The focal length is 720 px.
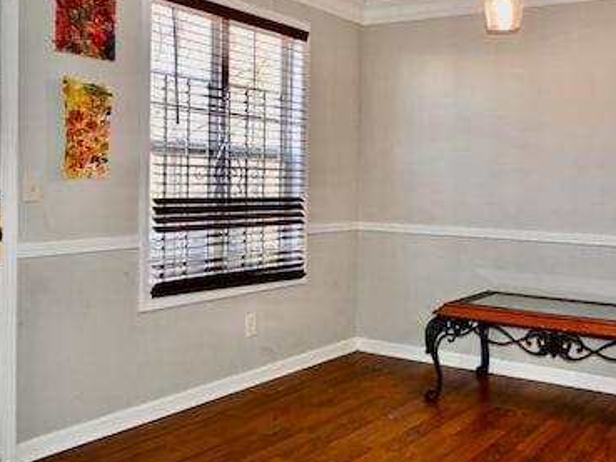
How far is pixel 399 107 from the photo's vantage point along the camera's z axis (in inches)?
188

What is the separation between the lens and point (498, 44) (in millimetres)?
4339

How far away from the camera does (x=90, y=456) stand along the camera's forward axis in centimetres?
317

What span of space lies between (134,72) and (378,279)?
227 cm

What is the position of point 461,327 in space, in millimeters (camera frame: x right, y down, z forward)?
(836, 525, 3857)

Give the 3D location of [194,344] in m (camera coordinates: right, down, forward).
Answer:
(-0.59, 0.59, 3.82)

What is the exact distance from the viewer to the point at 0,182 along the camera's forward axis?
9.58ft

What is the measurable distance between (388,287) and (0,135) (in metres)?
2.76

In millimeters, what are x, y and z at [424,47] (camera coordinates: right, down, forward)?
(775, -1217, 4648)

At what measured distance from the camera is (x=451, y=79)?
4548 mm

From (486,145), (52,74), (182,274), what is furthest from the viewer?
(486,145)

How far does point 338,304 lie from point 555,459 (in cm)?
202

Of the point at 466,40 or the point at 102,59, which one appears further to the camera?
the point at 466,40

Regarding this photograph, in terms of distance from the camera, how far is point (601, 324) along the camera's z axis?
3425 millimetres

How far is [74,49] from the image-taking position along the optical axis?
3.15m

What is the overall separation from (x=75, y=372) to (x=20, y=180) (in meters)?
0.88

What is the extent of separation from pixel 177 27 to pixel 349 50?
1.55m

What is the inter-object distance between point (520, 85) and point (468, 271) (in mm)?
1211

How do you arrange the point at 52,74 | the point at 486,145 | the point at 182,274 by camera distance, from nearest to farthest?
the point at 52,74
the point at 182,274
the point at 486,145

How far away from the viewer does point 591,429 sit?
11.3 feet

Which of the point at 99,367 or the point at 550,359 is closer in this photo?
the point at 99,367

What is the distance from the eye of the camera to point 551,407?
12.4ft

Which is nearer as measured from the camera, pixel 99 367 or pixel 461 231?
pixel 99 367
